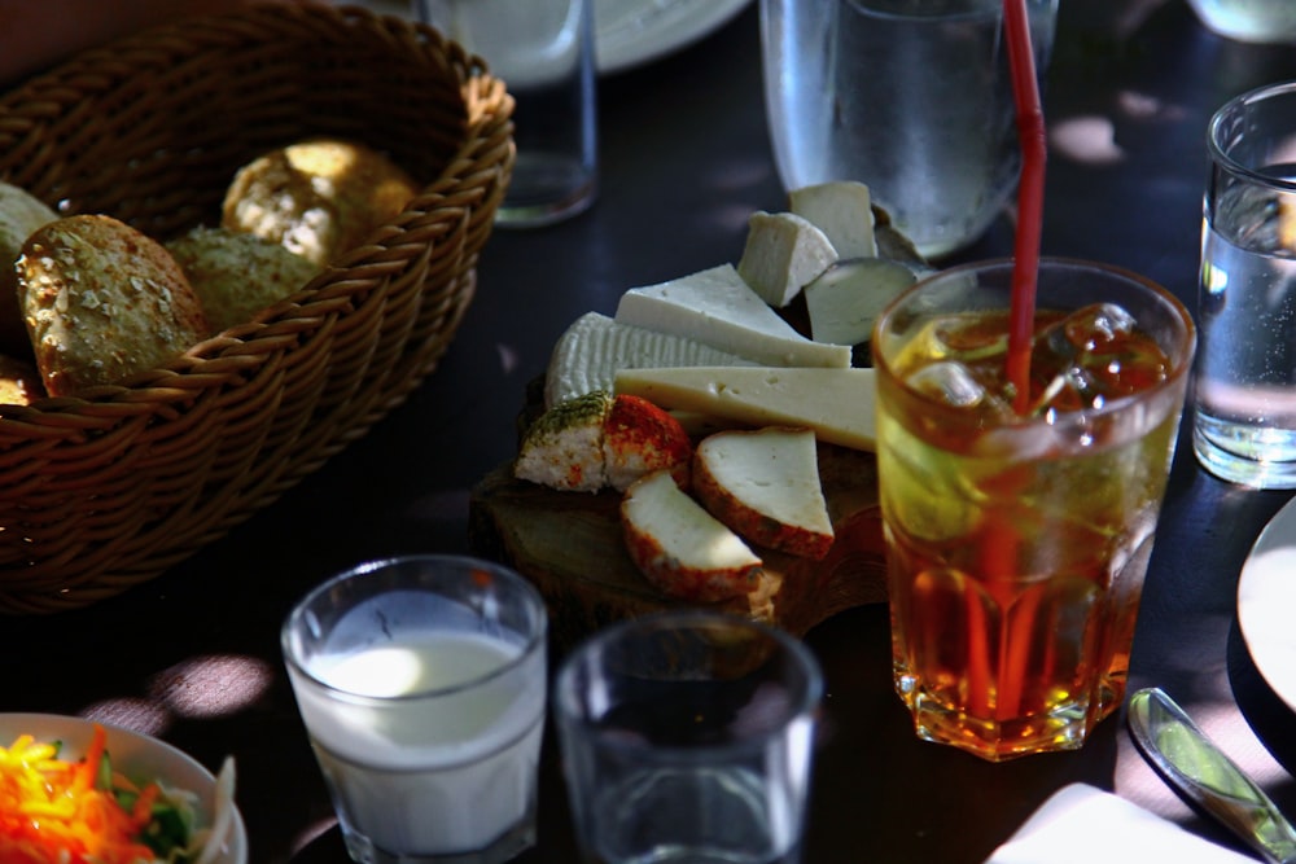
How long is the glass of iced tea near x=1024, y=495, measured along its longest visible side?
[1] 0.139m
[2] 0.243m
[1]

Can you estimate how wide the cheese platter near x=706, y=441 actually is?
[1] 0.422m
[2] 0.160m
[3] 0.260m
[2]

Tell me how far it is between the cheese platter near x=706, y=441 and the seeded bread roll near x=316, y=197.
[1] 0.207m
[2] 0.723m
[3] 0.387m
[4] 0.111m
[1]

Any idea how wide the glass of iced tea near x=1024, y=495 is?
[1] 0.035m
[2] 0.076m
[2]

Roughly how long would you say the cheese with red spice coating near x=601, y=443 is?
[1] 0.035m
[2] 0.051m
[2]

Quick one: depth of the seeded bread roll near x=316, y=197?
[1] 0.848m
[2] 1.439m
[1]

